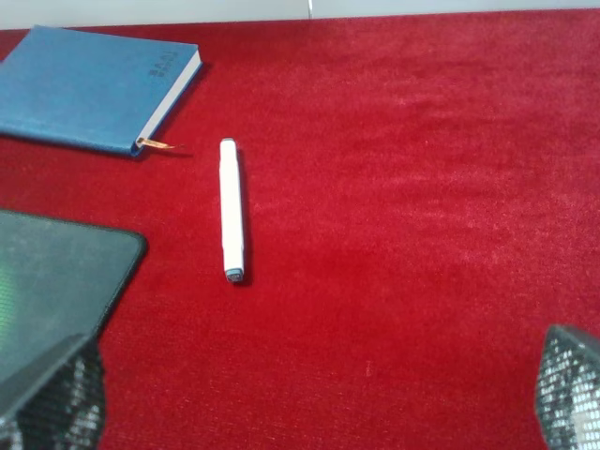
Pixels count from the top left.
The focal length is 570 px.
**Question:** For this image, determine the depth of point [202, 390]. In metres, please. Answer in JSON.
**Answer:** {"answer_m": 0.386}

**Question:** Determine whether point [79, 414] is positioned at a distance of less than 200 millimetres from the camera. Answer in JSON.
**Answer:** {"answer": true}

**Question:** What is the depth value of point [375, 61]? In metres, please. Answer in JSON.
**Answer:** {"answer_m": 0.601}

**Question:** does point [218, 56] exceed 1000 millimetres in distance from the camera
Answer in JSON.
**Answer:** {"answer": false}

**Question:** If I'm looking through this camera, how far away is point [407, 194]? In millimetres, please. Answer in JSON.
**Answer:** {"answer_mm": 480}

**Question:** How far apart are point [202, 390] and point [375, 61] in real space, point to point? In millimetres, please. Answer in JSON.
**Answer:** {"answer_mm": 383}

